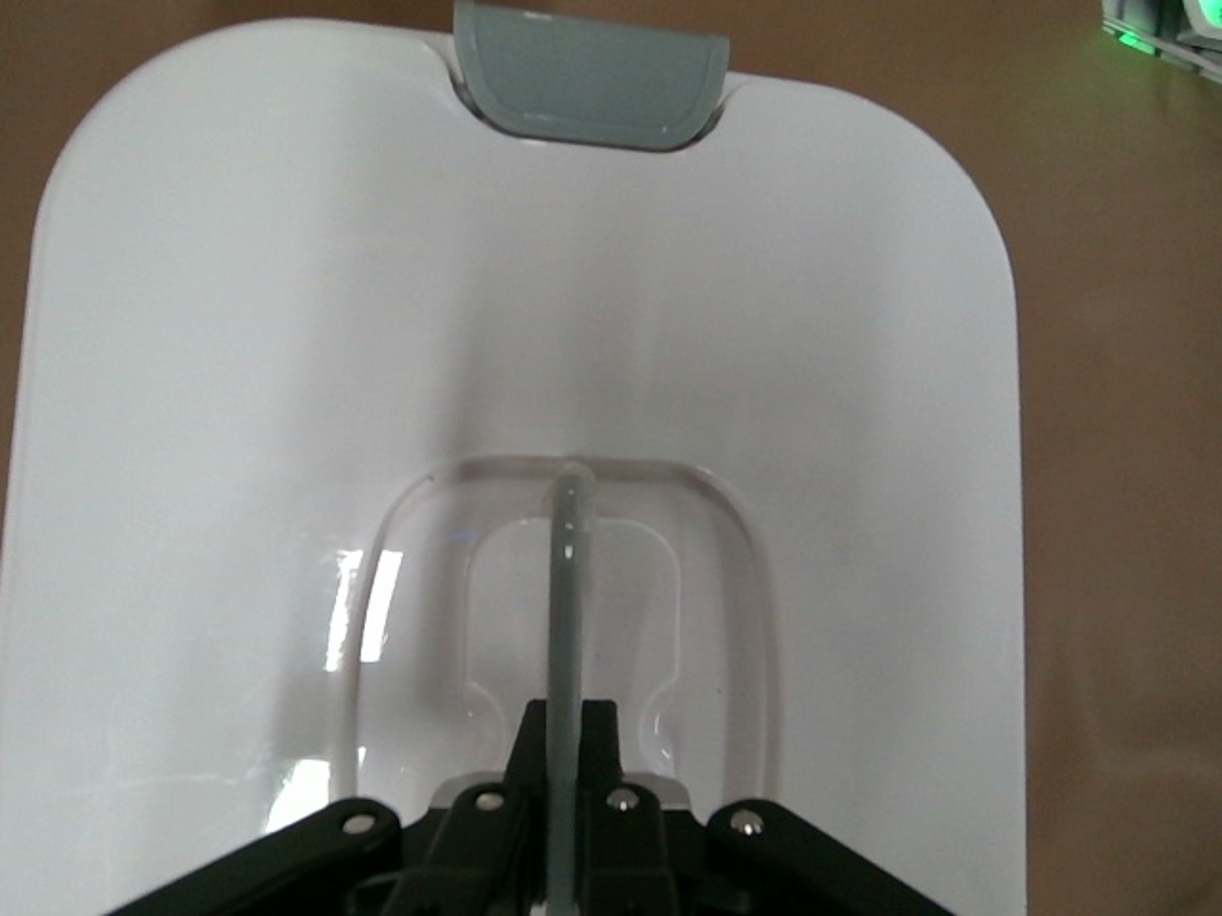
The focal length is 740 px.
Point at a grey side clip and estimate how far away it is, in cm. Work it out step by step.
Location: (548, 77)
Edge pixels: (460, 63), (719, 100)
Span in the image = √((719 − 460)² + (100 − 63)²) = 262 px
Real span ≈ 6.7 cm
Distance from the camera = focal length × real span ÷ span in the image = 740 × 6.7 ÷ 262 = 18.9 cm
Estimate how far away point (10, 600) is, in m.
0.156
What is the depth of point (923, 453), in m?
0.203
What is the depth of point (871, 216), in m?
0.204
